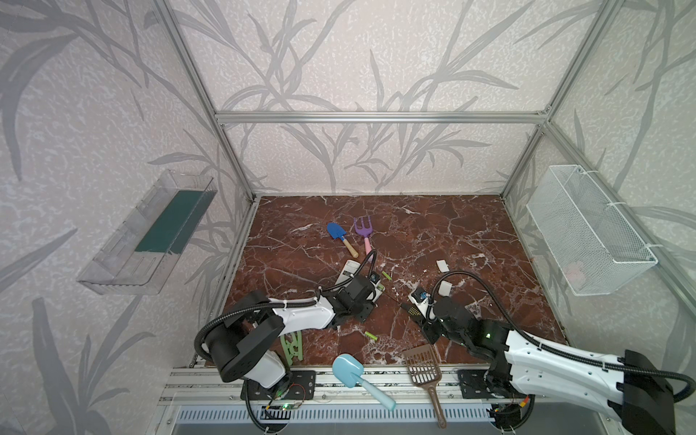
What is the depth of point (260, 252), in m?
1.057
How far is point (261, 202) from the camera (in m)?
1.235
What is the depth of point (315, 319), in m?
0.590
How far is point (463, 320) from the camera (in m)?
0.609
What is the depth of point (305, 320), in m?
0.555
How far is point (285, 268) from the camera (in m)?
1.009
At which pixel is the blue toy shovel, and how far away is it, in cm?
(335, 231), 112.6 cm
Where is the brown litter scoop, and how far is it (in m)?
(423, 362), 0.797 m
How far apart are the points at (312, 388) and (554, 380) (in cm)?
59.2
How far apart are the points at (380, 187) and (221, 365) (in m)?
0.963
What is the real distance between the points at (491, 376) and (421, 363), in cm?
20.0
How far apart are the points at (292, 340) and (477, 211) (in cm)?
90.7
